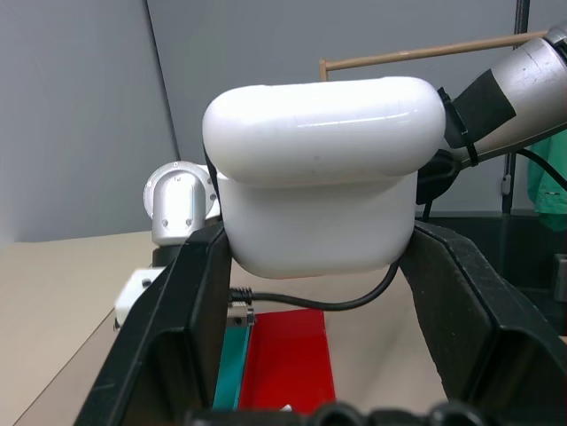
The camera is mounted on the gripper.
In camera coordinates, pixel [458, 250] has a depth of 3 inches.
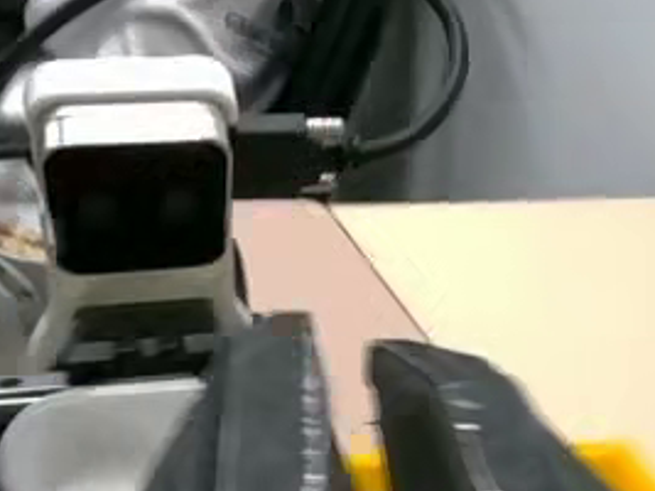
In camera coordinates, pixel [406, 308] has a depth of 27 inches.
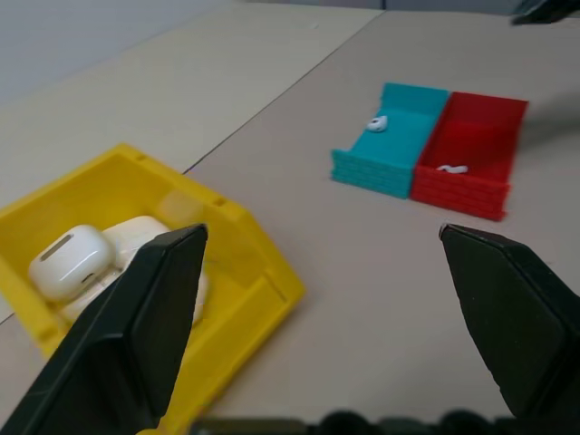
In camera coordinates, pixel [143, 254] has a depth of 3 inches.
